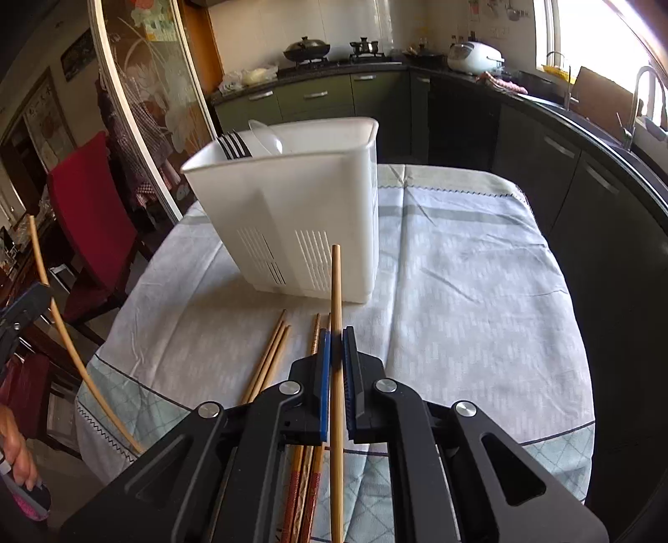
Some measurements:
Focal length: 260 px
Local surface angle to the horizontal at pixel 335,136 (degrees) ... 64
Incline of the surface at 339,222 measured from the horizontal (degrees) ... 88
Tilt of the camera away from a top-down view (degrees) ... 41
